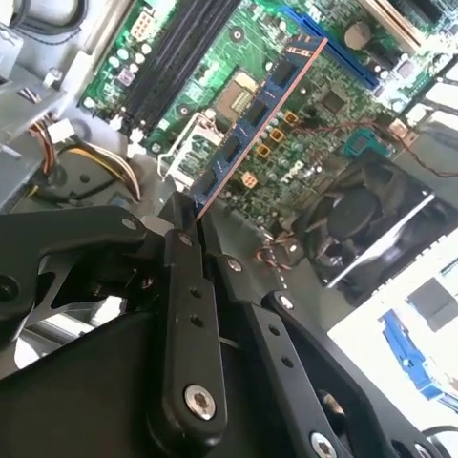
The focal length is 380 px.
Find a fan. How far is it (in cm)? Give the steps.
Location: (377, 217)
Edge pixels: (317, 275), (418, 181)
Size in pixels = sqrt((418 - 317)**2 + (275 - 181)**2) = 138 px
Real size ~ 9.0 cm
Distance = focal length * real size / size in pixels = 380 * 9.0 / 138 = 24.8 cm
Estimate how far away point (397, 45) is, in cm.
31.0
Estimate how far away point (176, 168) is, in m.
0.344
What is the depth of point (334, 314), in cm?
26.8
